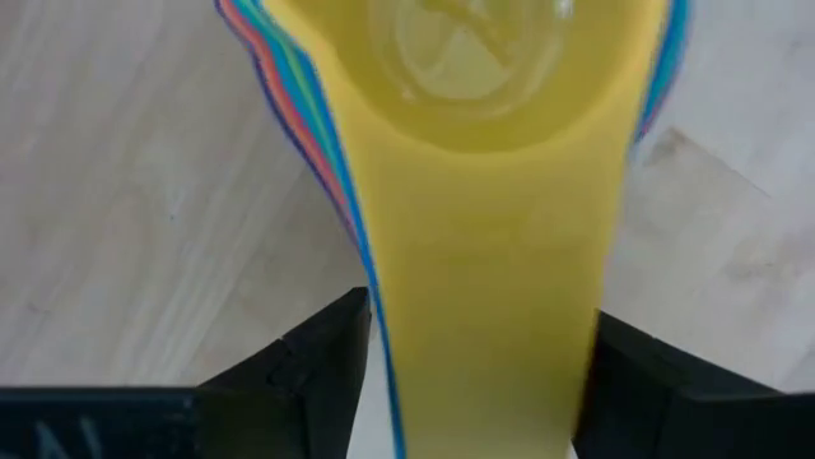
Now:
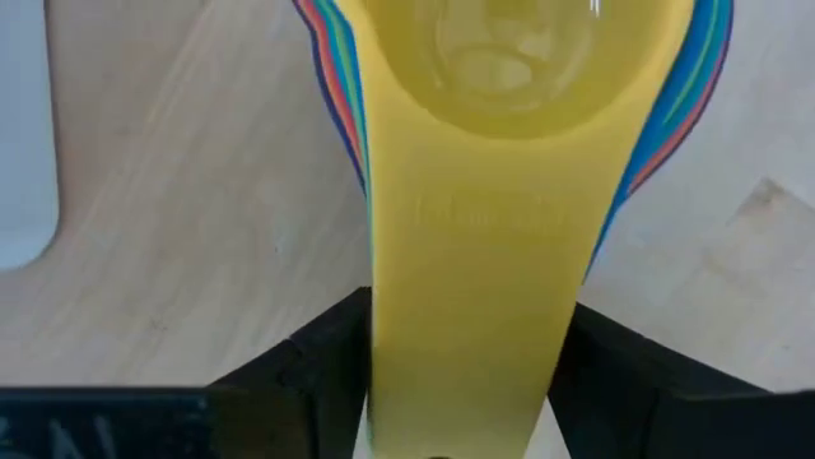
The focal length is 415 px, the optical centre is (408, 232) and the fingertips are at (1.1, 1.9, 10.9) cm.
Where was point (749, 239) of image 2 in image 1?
[658, 190]
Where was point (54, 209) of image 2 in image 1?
out of view
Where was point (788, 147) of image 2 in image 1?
[690, 96]
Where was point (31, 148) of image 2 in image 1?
out of view
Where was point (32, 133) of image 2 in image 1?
out of view
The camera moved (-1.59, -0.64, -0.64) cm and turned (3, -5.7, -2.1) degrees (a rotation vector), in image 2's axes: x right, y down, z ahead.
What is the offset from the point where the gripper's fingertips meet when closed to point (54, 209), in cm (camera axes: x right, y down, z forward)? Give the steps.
Same point in image 1: out of view, so can't triangulate
Estimated depth ≈ 14.3 cm
Right of the camera ≈ -12.4 cm
Down from the camera ≈ -0.8 cm
From the fingertips = (right, down, depth) - fingertips = (-12.4, -0.8, 14.3) - (1.1, 1.9, 10.9) = (-13.5, -2.7, 3.4) cm
Is that point where the fingertips would close? no
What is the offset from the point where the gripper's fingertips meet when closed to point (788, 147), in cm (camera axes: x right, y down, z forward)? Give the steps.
Same point in image 1: (690, 96)
Lens distortion: small
With the camera's turn undone = (690, 96) rotated by (-3, 5.7, 2.1) degrees = (755, 122)
Shift in x = 755 - 788 = -33 px
Pixels from centre = 755 - 408 = 347 px
Depth = (focal length · move right - pixels from centre · move ahead) / shift = (415 · (-1.59) - 347 · (-0.64)) / (-33) = (-659.85 - (-222.08)) / (-33) = -437.77 / (-33) = 13.3 cm
Right of the camera = (x - centre x) · depth / focal length = (788 - 408) · 13.3 / 415 = 12.2 cm
Down from the camera = (y - centre y) · depth / focal length = (147 - 232) · 13.3 / 415 = -2.7 cm
From the fingertips = (right, down, depth) - fingertips = (12.2, -2.7, 13.3) - (1.1, 1.9, 10.9) = (11.1, -4.6, 2.4) cm
Is that point where the fingertips would close? no
